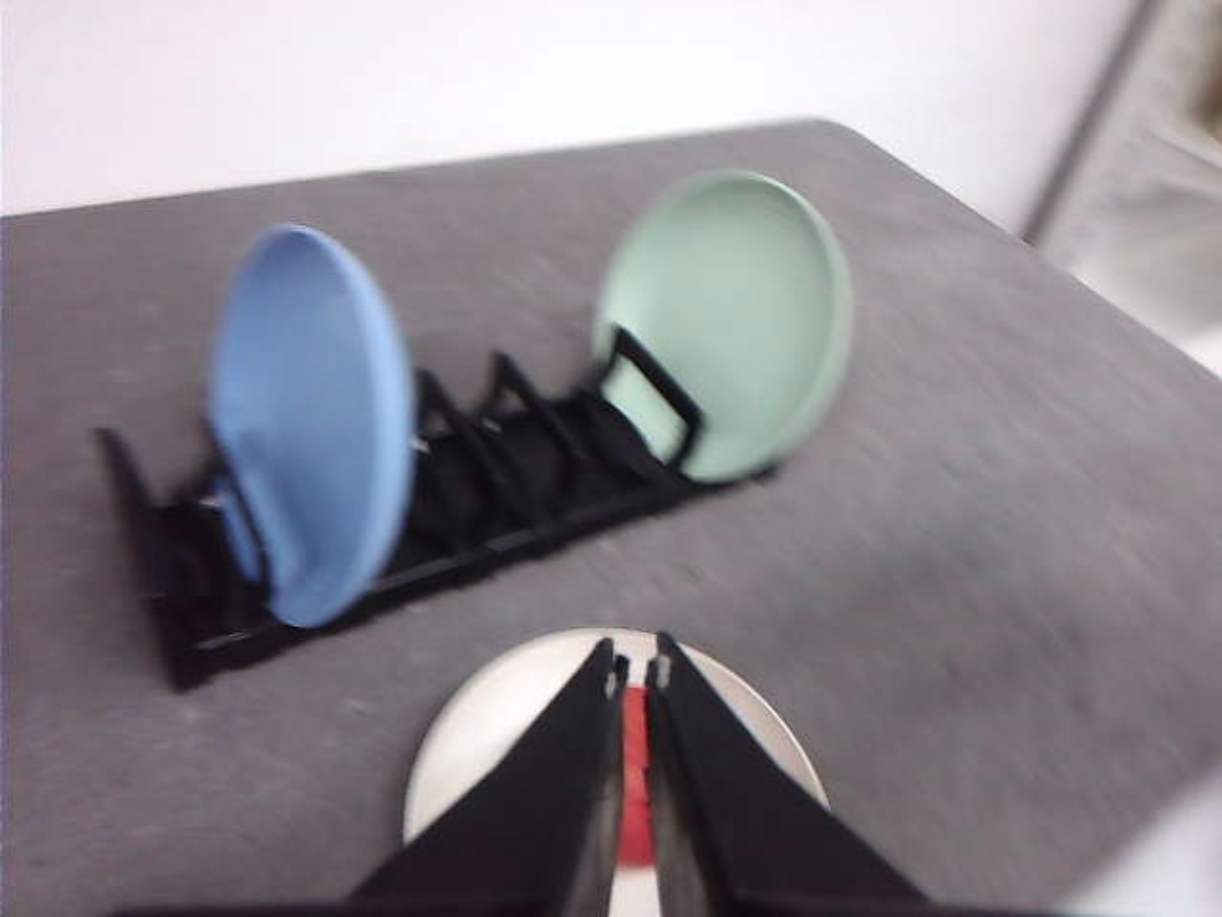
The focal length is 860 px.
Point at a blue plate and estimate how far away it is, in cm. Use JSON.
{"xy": [312, 409], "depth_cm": 48.0}
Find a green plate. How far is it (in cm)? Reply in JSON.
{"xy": [728, 277], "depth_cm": 59.6}
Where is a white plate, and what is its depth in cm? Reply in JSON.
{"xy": [489, 711], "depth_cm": 44.6}
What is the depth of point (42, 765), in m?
0.405
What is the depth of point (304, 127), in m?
0.776
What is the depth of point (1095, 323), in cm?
88.1
